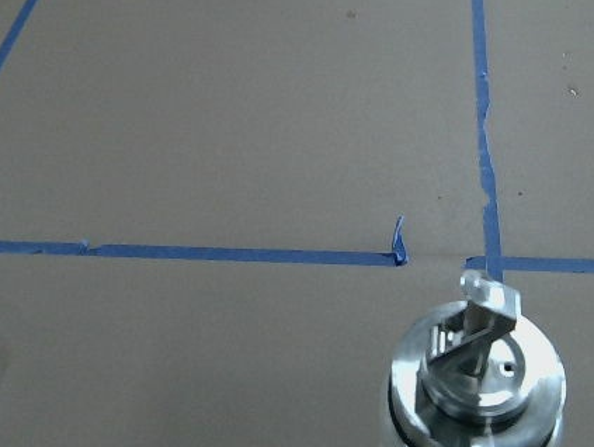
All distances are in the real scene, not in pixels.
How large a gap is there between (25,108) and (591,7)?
47.4cm

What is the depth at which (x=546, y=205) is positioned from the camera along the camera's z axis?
0.426 meters

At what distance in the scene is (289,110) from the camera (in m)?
0.504

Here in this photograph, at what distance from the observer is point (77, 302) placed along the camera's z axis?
0.415 meters

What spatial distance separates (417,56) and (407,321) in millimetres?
244

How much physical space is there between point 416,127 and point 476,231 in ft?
0.338

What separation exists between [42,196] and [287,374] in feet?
0.740

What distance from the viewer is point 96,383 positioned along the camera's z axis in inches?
14.94

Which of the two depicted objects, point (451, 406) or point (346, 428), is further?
point (346, 428)

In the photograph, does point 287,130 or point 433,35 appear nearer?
point 287,130

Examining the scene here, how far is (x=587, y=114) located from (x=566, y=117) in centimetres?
1.6

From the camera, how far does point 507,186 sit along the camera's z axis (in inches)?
17.28

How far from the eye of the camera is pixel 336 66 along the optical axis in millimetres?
530

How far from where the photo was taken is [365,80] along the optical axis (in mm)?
517

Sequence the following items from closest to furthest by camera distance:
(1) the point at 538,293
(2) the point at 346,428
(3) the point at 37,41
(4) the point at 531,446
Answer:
(4) the point at 531,446
(2) the point at 346,428
(1) the point at 538,293
(3) the point at 37,41

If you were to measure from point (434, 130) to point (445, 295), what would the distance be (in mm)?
143

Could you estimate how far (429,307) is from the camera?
388 mm

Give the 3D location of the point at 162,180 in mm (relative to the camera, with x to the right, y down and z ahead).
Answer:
(-95, -30, 472)

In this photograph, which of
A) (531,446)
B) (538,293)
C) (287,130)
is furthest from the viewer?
(287,130)

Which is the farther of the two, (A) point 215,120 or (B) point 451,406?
(A) point 215,120

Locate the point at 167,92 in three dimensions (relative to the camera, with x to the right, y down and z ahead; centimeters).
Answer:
(-10.1, -10.3, 52.9)

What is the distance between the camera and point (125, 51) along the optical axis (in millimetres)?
564

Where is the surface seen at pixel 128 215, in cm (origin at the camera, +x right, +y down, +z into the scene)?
(-11.4, -0.5, 45.5)
